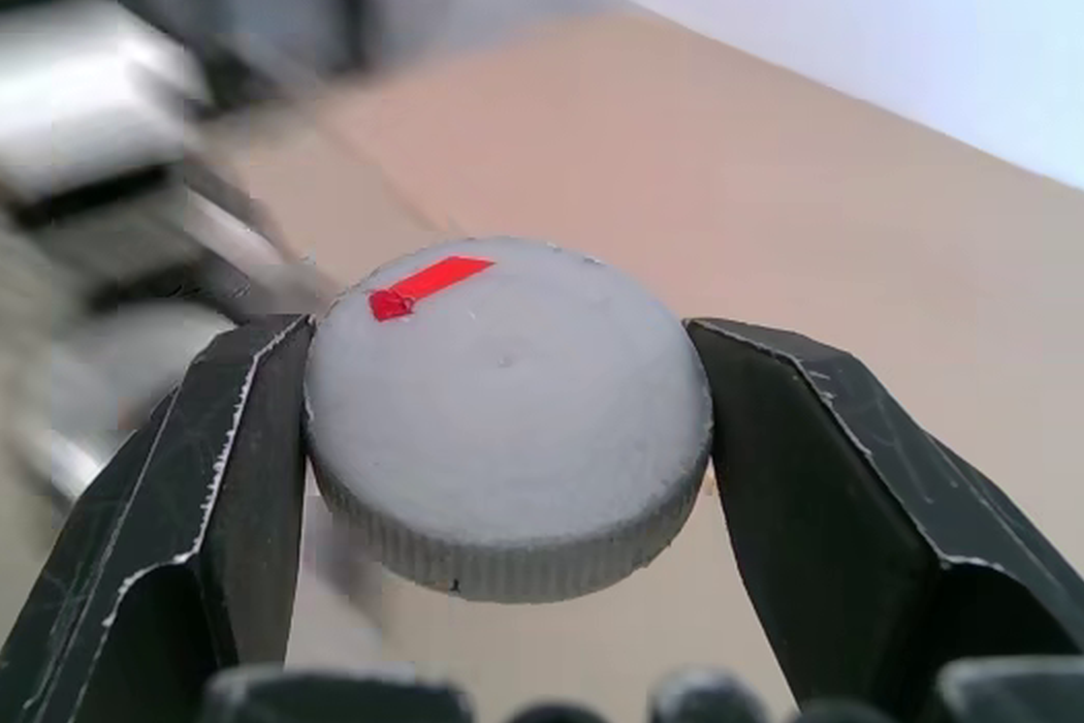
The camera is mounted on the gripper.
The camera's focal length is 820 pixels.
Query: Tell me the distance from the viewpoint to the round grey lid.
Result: About 3.6 inches.
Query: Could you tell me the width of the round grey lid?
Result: About 1.8 inches.
